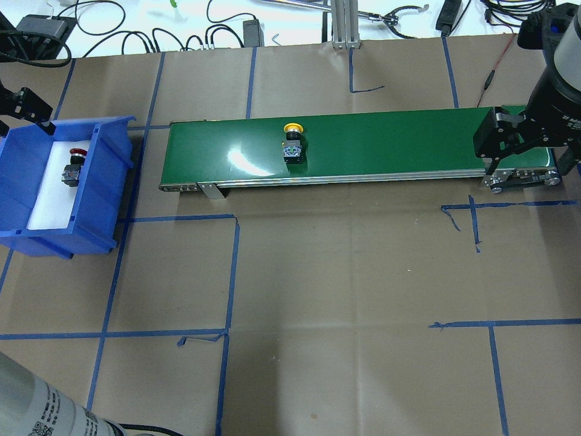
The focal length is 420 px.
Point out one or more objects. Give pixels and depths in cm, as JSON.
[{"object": "aluminium frame post", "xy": [345, 14], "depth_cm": 97.8}, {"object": "red black power wire", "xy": [489, 80], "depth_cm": 100.3}]
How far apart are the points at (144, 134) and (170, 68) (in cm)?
20.9
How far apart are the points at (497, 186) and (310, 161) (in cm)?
38.5
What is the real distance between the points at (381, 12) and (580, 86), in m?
0.983
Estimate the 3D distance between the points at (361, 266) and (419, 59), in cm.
55.5
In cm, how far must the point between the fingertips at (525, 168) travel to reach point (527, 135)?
8.9
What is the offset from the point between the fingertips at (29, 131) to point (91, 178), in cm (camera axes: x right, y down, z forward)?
10.3, 8.6, 1.9
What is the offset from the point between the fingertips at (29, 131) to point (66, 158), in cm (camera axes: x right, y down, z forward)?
-3.8, 2.8, 16.2
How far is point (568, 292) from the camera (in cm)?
79.6
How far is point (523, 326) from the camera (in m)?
0.772
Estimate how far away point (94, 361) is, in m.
0.791
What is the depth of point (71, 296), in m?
0.842
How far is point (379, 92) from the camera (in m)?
1.008
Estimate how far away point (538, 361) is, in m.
0.745
